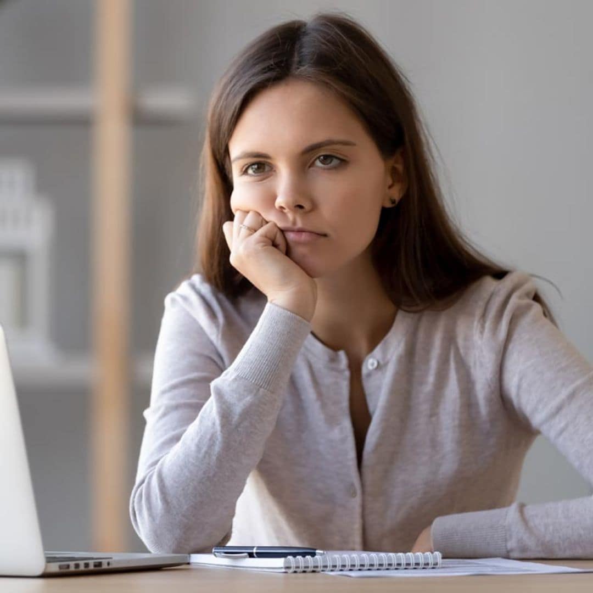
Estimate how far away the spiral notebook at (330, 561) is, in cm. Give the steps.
Opposite edges: (189, 561), (442, 561)
True size across the view ≈ 19.4 cm
Apparent size = 442 − 189 = 253 px
Focal length ≈ 2340 px
Distance = focal length × true size / apparent size = 2340 × 19.4 / 253 = 179.4 cm
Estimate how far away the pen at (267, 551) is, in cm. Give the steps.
Opposite edges: (211, 552), (323, 552)
True size across the view ≈ 8.8 cm
Apparent size = 323 − 211 = 112 px
Distance = focal length × true size / apparent size = 2340 × 8.8 / 112 = 183.9 cm
